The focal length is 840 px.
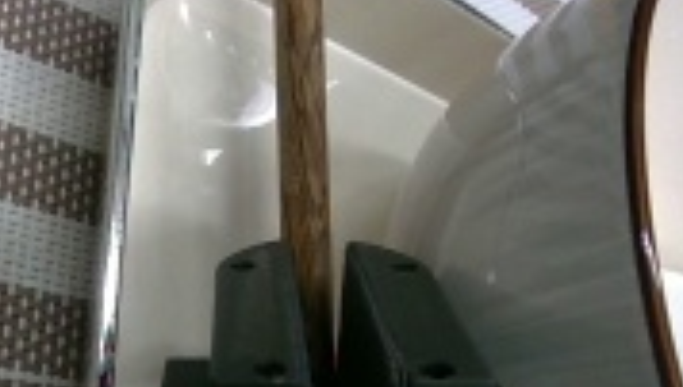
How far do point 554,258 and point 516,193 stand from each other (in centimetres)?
1.1

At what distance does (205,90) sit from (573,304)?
73mm

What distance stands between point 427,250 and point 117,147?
0.041 metres

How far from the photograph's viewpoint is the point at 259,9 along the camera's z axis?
15.0 cm

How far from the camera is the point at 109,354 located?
3.78 inches

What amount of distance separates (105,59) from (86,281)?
0.035 meters

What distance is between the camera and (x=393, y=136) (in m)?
0.166

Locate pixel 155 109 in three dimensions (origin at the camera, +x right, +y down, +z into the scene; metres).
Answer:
(-0.029, -0.013, 0.128)

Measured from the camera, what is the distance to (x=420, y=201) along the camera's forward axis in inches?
4.08

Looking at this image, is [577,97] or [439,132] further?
[439,132]

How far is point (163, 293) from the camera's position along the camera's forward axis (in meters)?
0.119

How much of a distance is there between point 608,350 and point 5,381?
71mm

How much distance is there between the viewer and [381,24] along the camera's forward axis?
0.162 meters

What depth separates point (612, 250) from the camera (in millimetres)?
83

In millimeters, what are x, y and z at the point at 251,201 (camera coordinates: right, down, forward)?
(-15, 1, 136)

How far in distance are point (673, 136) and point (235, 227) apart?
77mm

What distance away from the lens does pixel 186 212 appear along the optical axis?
0.415 feet

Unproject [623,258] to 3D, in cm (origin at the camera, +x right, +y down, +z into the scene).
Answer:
(2.6, 0.6, 8.2)

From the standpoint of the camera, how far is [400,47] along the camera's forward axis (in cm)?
16.7
